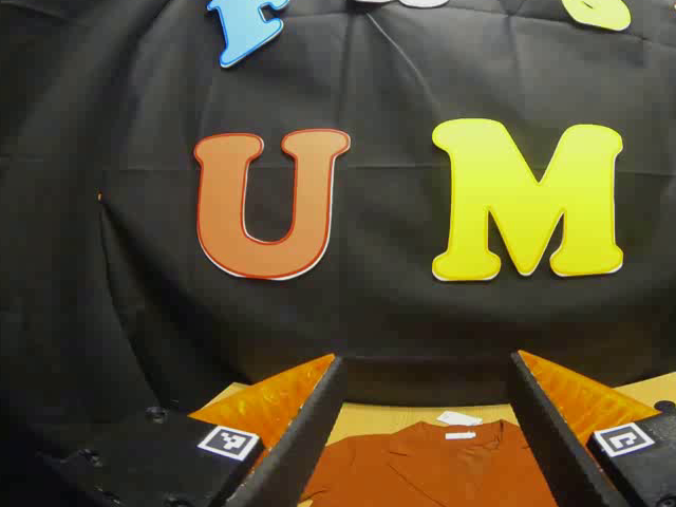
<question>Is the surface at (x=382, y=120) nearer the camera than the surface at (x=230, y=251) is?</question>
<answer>Yep</answer>
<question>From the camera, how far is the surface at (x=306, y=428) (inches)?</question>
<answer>3.8</answer>
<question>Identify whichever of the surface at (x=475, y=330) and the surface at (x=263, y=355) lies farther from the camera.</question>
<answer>surface at (x=263, y=355)</answer>
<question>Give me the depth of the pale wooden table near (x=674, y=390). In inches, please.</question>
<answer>15.4</answer>
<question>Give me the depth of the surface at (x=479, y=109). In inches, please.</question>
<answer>18.4</answer>
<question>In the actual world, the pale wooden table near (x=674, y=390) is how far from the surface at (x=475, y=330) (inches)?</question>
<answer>20.4</answer>
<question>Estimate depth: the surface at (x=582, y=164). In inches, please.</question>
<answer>16.5</answer>
